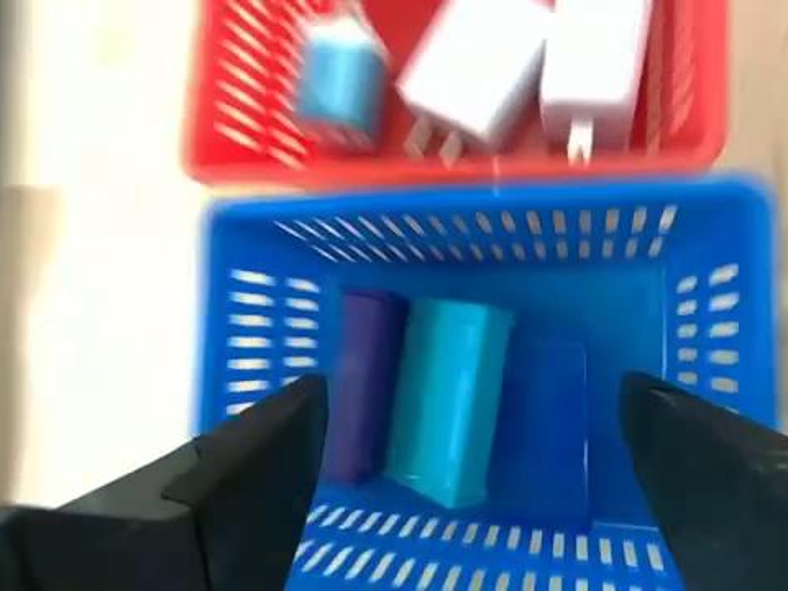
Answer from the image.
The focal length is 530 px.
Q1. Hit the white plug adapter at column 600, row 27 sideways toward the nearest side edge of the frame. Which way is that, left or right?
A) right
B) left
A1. A) right

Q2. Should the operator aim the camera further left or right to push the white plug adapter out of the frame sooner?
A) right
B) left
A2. B) left

